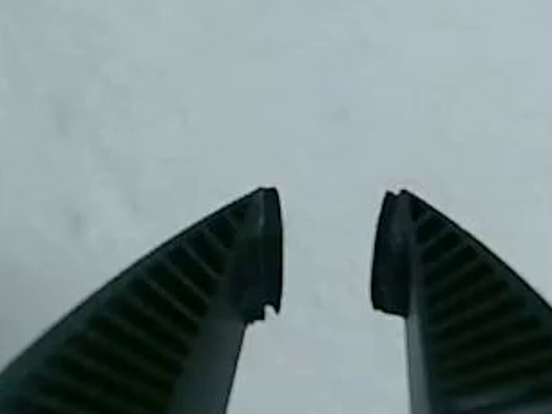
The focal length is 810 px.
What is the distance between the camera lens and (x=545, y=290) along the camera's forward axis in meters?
0.264

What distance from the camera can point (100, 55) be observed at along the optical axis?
0.279 metres

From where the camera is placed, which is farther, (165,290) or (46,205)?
(46,205)

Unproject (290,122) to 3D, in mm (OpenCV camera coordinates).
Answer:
(5, -29, 276)

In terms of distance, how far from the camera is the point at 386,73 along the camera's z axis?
0.920 ft

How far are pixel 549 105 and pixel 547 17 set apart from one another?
0.034 metres

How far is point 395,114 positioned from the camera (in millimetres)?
277

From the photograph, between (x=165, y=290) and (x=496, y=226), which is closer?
(x=165, y=290)

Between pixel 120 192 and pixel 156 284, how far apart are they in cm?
16.1

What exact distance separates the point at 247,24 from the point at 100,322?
0.195 m

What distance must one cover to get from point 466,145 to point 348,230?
0.051 meters

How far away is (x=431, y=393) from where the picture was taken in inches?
3.67

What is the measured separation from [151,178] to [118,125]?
0.070 feet

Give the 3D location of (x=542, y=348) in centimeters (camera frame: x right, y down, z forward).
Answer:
(3.2, 1.7, 9.9)

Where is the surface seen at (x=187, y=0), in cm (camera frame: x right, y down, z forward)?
(-3.1, -7.3, 28.4)

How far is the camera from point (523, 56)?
28.2 centimetres

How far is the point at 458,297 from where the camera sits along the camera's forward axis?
10.8 centimetres

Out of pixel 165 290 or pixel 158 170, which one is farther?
pixel 158 170

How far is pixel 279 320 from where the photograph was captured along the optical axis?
0.857 feet

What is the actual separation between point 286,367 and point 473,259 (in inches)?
5.91

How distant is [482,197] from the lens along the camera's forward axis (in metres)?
0.271
